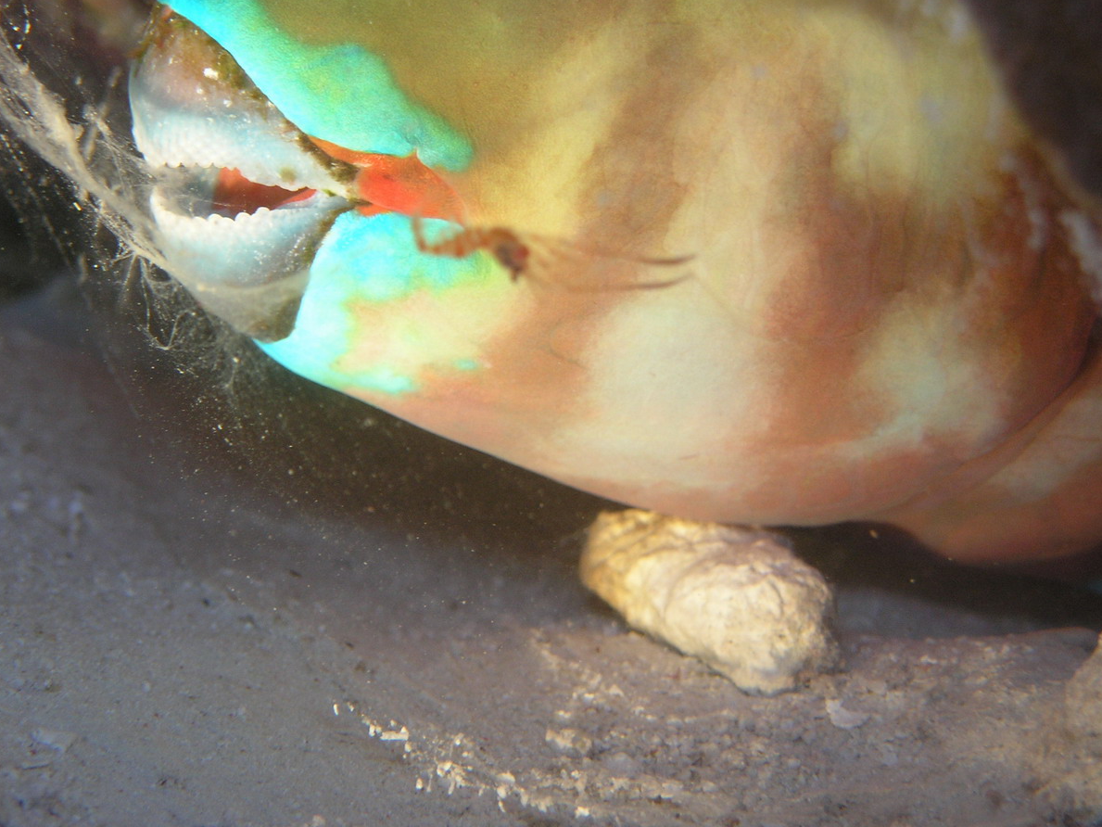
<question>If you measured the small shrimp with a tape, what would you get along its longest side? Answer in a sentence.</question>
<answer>At full length, the small shrimp measures close to 2.6 centimeters.</answer>
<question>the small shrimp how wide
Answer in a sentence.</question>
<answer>The real-world width of the small shrimp is close to 0.4 centimeters.</answer>
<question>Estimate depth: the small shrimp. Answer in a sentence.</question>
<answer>The camera is separated from the small shrimp by 9.2 centimeters.</answer>
